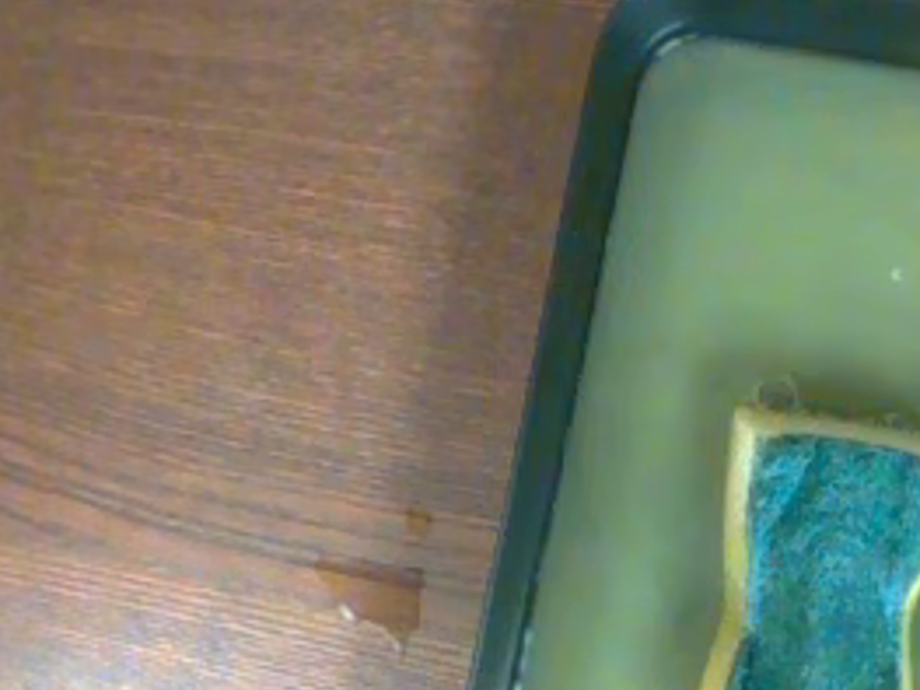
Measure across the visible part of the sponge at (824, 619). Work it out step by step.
True size ≈ 4.6 cm
Endpoints: (722, 603), (912, 633)
Size in the image = √((912 - 722)² + (633 - 603)²) = 192 px
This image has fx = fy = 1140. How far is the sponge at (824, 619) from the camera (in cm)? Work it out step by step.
Depth = focal length × true size / size in the image = 1140 × 4.6 / 192 = 27.3 cm
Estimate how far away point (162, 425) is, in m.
0.328
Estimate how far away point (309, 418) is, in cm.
32.1
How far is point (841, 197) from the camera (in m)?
0.295
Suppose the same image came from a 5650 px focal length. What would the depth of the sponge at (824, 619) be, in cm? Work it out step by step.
Depth = focal length × true size / size in the image = 5650 × 4.6 / 192 = 135.4 cm
